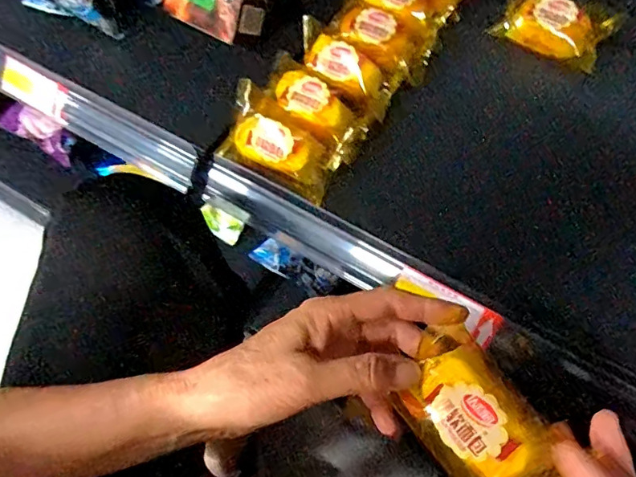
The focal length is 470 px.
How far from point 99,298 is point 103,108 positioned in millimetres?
516

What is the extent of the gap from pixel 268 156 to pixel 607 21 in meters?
0.373

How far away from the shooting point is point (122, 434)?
0.275 metres

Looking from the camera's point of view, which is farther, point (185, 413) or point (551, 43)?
point (551, 43)

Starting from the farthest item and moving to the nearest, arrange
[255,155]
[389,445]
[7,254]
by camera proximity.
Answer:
[7,254] > [389,445] > [255,155]

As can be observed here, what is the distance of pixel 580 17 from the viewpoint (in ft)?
1.483

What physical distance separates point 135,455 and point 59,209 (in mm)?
700

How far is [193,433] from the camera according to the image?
27.4cm

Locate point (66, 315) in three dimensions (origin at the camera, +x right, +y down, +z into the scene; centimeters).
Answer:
(-45.9, 14.4, 91.6)

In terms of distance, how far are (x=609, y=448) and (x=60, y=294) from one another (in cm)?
92.7

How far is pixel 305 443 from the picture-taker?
2.227 ft

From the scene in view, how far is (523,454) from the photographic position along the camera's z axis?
229 millimetres

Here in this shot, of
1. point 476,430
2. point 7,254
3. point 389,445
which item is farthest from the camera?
point 7,254

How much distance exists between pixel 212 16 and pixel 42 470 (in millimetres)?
410

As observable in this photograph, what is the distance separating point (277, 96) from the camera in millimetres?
447

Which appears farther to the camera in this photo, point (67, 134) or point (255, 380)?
point (67, 134)

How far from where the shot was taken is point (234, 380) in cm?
26.0

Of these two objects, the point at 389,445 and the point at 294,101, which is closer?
the point at 294,101

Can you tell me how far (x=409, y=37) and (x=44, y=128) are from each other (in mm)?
644

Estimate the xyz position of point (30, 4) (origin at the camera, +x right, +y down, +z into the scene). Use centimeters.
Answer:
(-31.4, -25.7, 57.4)

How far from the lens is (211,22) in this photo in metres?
0.489

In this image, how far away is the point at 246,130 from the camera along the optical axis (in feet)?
1.409

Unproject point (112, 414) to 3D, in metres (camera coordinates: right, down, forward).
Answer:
(-0.116, 0.101, 0.277)
